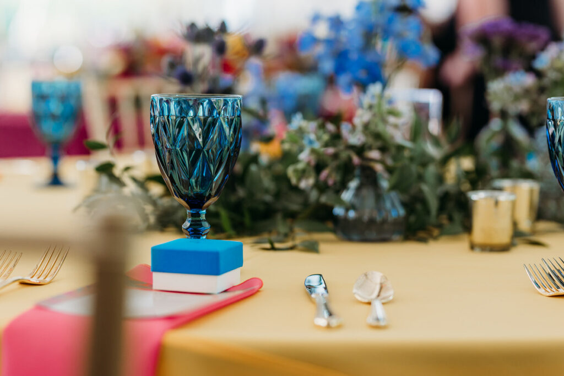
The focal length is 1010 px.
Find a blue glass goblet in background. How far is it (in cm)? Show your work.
Position in the image: (195, 149)
Opposite edges: (194, 94), (196, 238)
Size in pixels = sqrt((196 - 194)^2 + (238 - 94)^2) = 144 px
Actual size: about 13.4 cm
Distance = focal length * actual size / size in pixels = 1010 * 13.4 / 144 = 94.0 cm
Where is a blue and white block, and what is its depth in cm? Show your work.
Position in the image: (196, 265)
Opposite edges: (150, 267), (242, 262)
Size in pixels = sqrt((242 - 150)^2 + (267 - 262)^2) = 92 px
Actual size: about 7.8 cm
Distance = focal length * actual size / size in pixels = 1010 * 7.8 / 92 = 85.6 cm
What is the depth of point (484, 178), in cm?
130.4
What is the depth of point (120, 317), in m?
0.626
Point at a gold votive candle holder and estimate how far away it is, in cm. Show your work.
Position in the image: (491, 219)
Opposite edges: (491, 251), (492, 190)
Size in pixels = sqrt((492 - 491)^2 + (251 - 190)^2) = 61 px
Actual size: about 6.4 cm
Distance = focal length * actual size / size in pixels = 1010 * 6.4 / 61 = 106.0 cm
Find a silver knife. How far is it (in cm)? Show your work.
Position in the image: (321, 301)
Opposite edges: (311, 274), (330, 327)
Size in pixels = sqrt((330 - 311)^2 + (327 - 274)^2) = 56 px
Actual size: about 4.6 cm
Distance = focal length * actual size / size in pixels = 1010 * 4.6 / 56 = 83.0 cm
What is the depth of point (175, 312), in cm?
79.6
